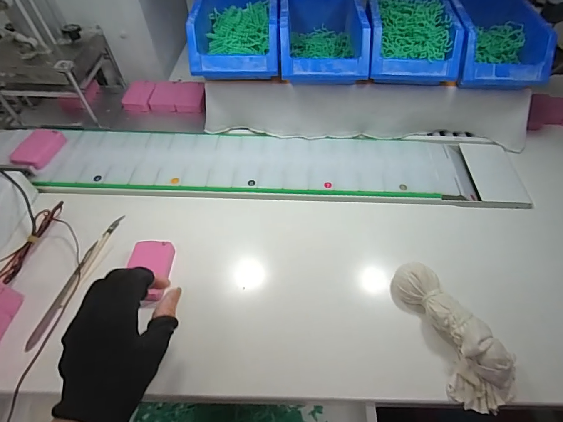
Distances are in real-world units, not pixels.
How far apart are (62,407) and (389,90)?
530 millimetres

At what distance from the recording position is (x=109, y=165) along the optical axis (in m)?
0.535

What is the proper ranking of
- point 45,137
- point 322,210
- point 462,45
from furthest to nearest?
point 322,210 → point 45,137 → point 462,45

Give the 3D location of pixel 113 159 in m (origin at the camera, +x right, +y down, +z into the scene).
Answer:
(-0.262, -0.084, 0.542)

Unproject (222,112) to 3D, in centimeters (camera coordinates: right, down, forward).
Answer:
(-9.5, -16.5, 55.1)

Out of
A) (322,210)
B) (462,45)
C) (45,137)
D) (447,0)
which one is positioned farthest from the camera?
(322,210)

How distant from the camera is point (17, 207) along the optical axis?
478 mm

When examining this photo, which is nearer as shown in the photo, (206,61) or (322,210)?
(206,61)

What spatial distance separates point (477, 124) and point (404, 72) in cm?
19.7

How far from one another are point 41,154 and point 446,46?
0.623 metres

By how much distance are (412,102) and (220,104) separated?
312 millimetres

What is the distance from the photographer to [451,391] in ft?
1.109

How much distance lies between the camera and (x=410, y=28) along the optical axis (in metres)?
0.466

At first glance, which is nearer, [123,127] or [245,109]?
[245,109]

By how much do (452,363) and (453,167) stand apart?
0.304 metres

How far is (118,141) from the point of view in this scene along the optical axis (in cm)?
56.4

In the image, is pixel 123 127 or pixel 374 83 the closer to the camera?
pixel 374 83

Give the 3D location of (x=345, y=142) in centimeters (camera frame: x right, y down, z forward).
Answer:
(10.9, -11.6, 54.7)

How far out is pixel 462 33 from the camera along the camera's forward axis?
0.433m

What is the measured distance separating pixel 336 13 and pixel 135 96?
38.6 centimetres

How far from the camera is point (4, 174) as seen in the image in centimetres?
47.4

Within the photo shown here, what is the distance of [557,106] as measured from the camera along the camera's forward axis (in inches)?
24.21

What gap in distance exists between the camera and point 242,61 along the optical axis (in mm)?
464
